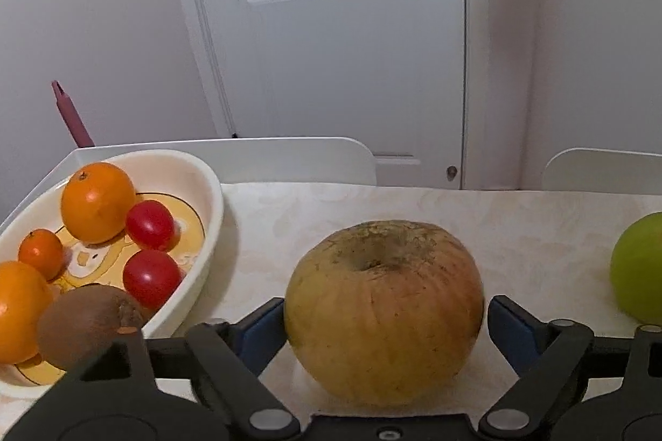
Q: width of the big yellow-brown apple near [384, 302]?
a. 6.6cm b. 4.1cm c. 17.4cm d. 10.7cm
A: a
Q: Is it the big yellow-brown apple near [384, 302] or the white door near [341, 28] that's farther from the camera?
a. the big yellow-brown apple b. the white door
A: b
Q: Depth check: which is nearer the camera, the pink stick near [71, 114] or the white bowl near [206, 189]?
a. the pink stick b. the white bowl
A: b
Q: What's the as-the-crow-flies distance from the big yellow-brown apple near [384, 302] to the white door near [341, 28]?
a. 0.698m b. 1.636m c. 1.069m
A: c
